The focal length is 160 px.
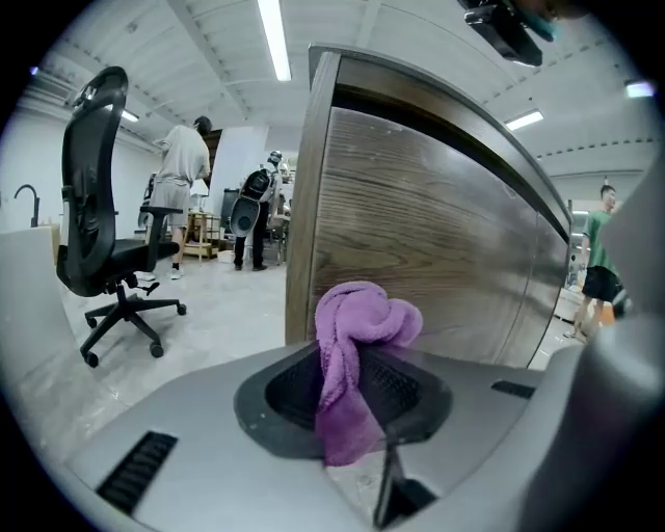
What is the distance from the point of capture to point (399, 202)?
0.377 ft

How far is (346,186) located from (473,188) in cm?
13.4

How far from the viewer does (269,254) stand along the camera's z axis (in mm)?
2569

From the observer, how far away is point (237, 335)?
70.3 cm

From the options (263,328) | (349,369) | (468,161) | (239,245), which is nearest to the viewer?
(349,369)

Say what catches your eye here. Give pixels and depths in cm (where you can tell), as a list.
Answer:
- black office chair [109,209]
- wood-grain cabinet door [436,240]: 12.5 cm
- bunched purple cloth [345,358]: 9.2 cm

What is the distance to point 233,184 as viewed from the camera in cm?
257.2

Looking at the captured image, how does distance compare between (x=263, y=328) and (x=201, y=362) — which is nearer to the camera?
(x=201, y=362)

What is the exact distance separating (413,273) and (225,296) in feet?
4.47

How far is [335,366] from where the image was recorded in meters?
0.09

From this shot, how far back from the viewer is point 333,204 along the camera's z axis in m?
0.11

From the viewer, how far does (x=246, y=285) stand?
1399 mm

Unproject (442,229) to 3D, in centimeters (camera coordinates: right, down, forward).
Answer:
(9.6, -3.2, 12.3)

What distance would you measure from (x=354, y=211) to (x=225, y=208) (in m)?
3.54

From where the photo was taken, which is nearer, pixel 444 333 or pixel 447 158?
pixel 447 158

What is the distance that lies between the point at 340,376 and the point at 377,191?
0.14 meters

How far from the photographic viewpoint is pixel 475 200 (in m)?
0.12

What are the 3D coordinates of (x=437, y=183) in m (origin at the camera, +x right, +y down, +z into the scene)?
(0.091, -0.072, 0.115)
